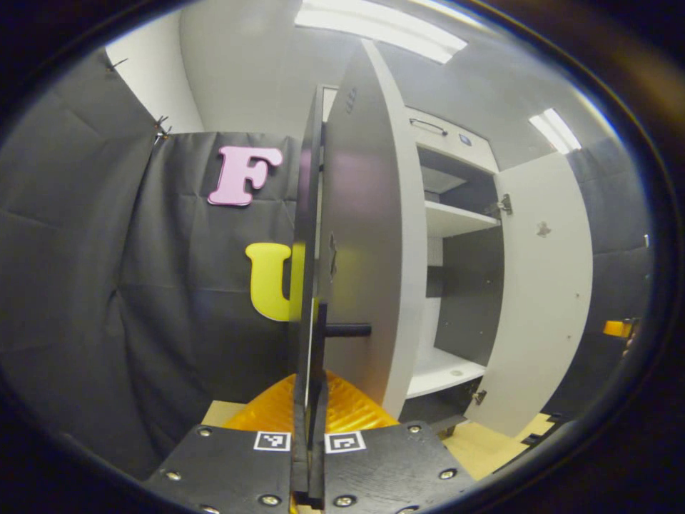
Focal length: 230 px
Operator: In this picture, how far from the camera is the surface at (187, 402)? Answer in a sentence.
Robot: Relative to the camera, the surface at (187, 402) sits at a depth of 0.542 m.
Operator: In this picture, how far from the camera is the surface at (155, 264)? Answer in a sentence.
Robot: Relative to the camera, the surface at (155, 264) sits at a depth of 0.571 m.
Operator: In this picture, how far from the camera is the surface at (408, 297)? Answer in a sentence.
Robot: Relative to the camera, the surface at (408, 297) sits at a depth of 0.144 m.
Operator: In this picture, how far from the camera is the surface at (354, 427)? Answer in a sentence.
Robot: Relative to the camera, the surface at (354, 427) sits at a depth of 0.076 m.
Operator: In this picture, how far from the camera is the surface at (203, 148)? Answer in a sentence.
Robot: Relative to the camera, the surface at (203, 148) sits at a depth of 0.702 m.
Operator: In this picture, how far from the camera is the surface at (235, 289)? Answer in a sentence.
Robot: Relative to the camera, the surface at (235, 289) sits at a depth of 0.695 m.
